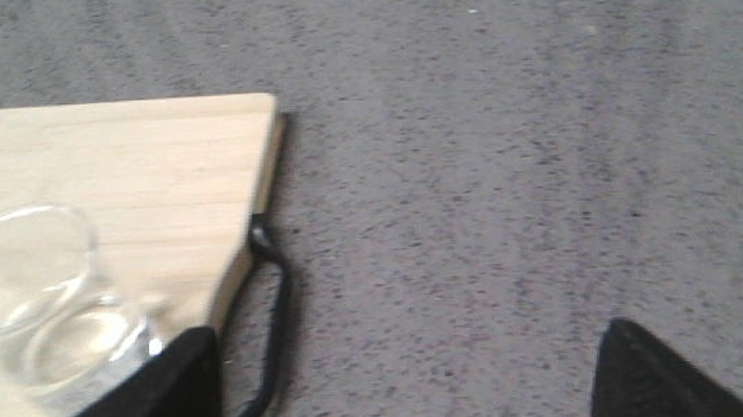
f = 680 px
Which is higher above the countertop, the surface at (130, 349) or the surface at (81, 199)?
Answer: surface at (130, 349)
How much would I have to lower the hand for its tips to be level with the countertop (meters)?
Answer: 0.118
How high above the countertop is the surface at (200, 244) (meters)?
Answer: 0.018
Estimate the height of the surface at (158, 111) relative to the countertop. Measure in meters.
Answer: 0.018
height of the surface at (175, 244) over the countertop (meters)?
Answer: 0.017
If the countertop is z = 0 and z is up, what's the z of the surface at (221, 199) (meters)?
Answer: 0.018
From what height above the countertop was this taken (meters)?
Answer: 0.223
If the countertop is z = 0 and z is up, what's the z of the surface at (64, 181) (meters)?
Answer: 0.016
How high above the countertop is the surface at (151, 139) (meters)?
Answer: 0.018
